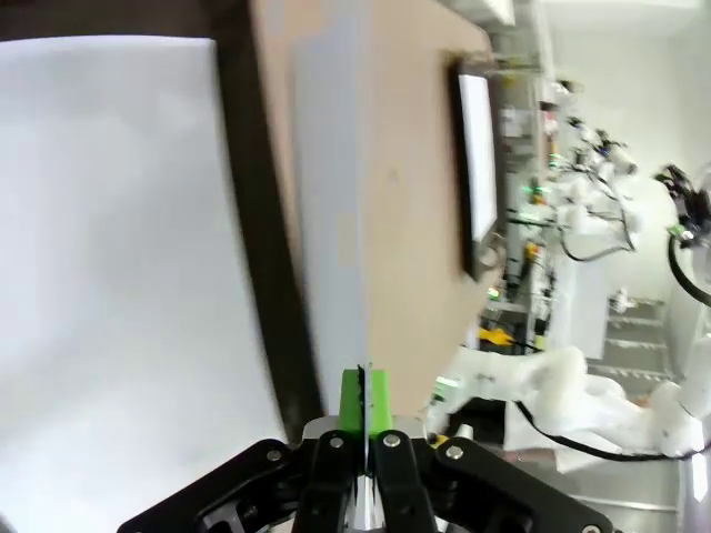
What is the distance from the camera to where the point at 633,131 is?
12.554 feet

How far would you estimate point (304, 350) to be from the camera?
0.953ft

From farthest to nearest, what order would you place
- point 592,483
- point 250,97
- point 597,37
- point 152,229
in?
point 597,37 > point 592,483 > point 250,97 > point 152,229

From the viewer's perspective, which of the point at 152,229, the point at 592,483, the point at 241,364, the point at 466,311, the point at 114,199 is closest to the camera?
the point at 114,199

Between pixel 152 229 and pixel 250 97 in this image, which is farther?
pixel 250 97

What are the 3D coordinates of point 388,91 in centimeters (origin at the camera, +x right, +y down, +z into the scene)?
(3.7, -19.8, 41.1)

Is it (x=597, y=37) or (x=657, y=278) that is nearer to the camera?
(x=597, y=37)

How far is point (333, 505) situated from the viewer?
0.261ft

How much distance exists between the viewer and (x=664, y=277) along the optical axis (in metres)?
4.259

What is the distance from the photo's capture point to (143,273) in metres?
0.192

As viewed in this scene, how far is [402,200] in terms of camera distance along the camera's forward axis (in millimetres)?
460

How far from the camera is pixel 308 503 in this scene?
0.262ft

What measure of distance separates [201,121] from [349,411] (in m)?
0.183

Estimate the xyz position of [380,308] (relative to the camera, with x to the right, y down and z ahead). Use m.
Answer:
(0.028, 0.040, 0.438)

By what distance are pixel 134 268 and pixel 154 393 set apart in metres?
0.073

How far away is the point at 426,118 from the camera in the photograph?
0.503m

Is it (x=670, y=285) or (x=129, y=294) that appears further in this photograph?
(x=670, y=285)

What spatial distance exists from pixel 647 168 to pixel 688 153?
0.621m

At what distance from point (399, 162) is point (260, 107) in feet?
0.806

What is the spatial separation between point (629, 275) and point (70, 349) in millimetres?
5797

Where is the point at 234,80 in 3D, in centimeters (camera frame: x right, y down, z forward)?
(-7.3, -11.6, 21.7)

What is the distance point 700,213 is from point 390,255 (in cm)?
57.0

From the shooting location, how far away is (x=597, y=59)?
11.910 feet
